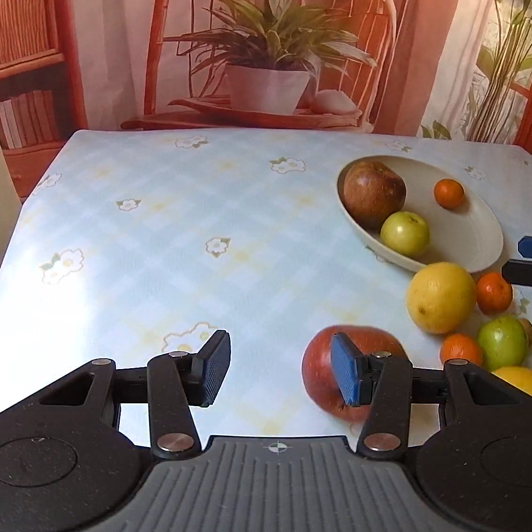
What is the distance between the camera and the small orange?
350 millimetres
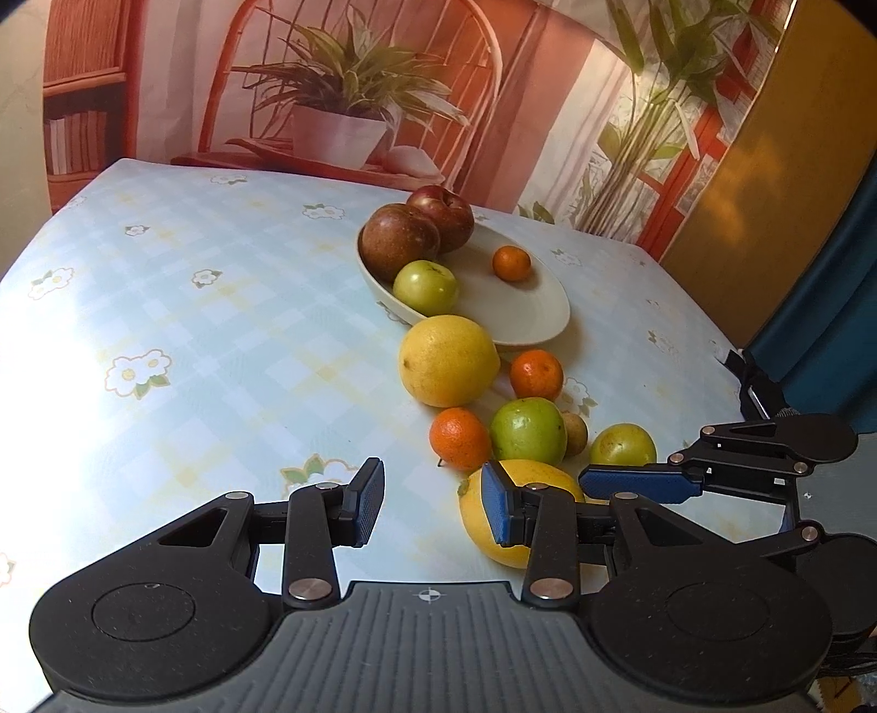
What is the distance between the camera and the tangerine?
352 millimetres
